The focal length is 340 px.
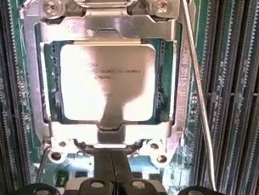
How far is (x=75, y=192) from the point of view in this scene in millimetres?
114

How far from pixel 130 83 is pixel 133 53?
0.57 inches

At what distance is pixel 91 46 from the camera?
14.7cm

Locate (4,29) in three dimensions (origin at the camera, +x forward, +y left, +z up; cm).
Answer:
(14.4, 5.7, 3.1)

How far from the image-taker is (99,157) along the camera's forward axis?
14.7 centimetres

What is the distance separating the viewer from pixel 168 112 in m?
0.168

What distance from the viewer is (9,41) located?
0.485 feet

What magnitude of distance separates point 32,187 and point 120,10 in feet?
0.260

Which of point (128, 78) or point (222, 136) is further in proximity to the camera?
point (222, 136)

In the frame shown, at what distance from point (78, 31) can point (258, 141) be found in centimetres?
10.6

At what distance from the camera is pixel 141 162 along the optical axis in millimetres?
185

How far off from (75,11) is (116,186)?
75 mm

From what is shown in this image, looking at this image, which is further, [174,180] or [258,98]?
[174,180]

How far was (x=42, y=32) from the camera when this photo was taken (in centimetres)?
14.4

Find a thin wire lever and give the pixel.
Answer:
(199,90)

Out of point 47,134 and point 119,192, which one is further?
point 47,134

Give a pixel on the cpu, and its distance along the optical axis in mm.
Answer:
(106, 79), 154 mm

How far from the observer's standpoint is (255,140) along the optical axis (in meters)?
0.178

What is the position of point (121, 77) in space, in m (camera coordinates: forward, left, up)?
(0.154, 0.004, 0.009)
